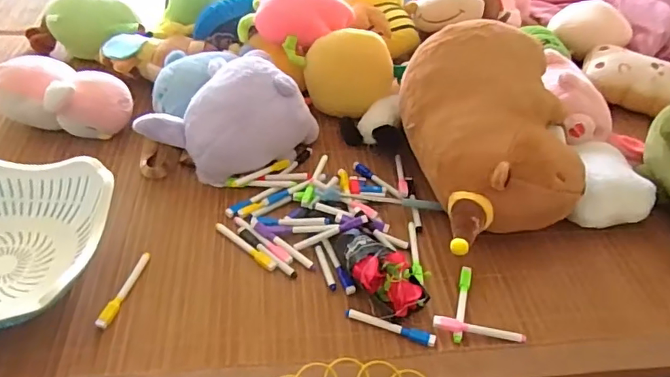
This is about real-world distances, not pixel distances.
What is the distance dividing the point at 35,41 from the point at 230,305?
31.91 inches

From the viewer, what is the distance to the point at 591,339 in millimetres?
630

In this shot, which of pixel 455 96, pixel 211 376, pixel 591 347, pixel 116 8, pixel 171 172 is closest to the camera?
pixel 211 376

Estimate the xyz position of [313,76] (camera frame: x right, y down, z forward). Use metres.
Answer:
(-0.038, -0.200, 0.899)

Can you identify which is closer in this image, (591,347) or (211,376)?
(211,376)

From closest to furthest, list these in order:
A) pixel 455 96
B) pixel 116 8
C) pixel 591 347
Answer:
1. pixel 591 347
2. pixel 455 96
3. pixel 116 8

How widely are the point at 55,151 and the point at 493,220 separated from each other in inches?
27.81

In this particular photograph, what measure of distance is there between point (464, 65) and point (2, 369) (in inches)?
27.26

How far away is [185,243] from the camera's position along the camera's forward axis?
27.54 inches

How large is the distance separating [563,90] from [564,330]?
1.403ft

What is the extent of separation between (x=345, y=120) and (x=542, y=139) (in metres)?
0.333

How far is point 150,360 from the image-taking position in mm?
574

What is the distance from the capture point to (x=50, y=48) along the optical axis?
108.5cm

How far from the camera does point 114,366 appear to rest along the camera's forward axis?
565 mm

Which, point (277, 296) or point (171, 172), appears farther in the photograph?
point (171, 172)

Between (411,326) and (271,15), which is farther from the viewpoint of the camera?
(271,15)

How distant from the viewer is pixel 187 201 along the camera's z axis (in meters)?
0.762

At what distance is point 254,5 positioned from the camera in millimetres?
951

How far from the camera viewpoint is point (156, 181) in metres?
0.791

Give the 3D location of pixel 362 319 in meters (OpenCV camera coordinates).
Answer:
(0.035, 0.162, 0.627)

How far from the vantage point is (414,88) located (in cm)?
76.9

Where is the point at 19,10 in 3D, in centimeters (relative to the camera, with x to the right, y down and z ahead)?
(-76.8, -43.2, 122.8)

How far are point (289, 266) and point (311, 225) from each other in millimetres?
69
